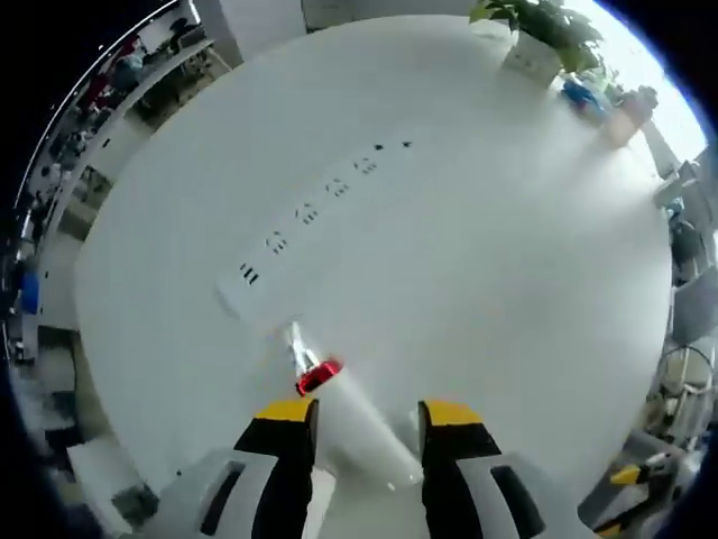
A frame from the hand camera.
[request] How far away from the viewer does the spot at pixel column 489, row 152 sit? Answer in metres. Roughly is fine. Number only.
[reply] 0.24
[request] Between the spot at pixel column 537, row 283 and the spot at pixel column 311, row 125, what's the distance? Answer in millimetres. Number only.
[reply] 341
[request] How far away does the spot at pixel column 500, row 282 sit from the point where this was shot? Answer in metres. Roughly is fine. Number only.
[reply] 0.21
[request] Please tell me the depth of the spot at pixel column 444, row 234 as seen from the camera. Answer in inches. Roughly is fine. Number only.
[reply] 9
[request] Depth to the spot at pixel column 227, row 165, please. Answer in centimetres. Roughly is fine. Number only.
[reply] 25
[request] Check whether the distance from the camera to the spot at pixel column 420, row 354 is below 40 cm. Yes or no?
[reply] yes
